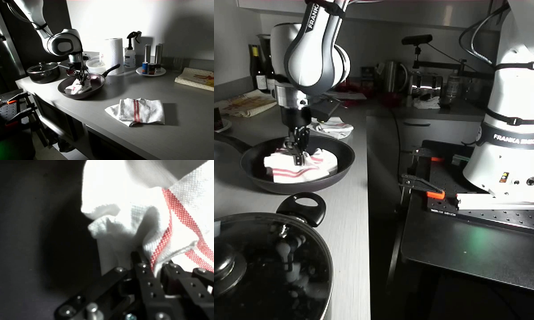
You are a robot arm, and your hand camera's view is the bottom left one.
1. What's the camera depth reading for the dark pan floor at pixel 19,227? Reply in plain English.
The dark pan floor at pixel 19,227 is at a depth of 17.7 centimeters.
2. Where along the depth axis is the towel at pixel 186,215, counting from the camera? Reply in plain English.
The estimated depth of the towel at pixel 186,215 from the camera is 15.4 centimeters.
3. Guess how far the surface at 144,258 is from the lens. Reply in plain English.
From where the picture was taken, the surface at 144,258 is about 14.1 centimeters away.
